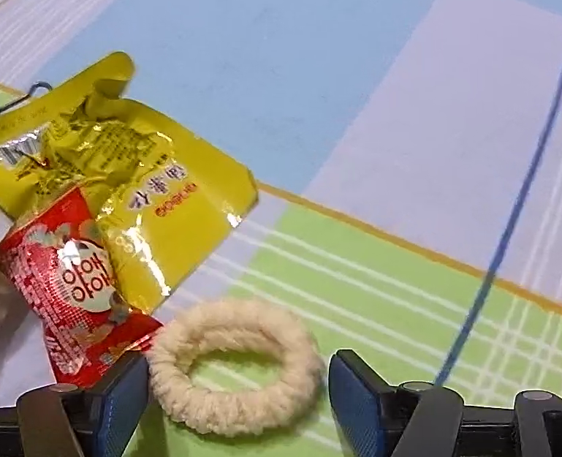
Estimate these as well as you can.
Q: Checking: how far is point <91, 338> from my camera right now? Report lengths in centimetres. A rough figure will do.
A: The depth is 16 cm.
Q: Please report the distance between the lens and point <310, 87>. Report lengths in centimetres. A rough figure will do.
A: Roughly 23 cm.
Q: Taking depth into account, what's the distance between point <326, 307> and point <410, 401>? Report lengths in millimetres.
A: About 80 mm apart.
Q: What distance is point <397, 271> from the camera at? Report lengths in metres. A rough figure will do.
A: Maybe 0.18 m.
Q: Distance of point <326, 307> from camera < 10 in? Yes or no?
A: yes
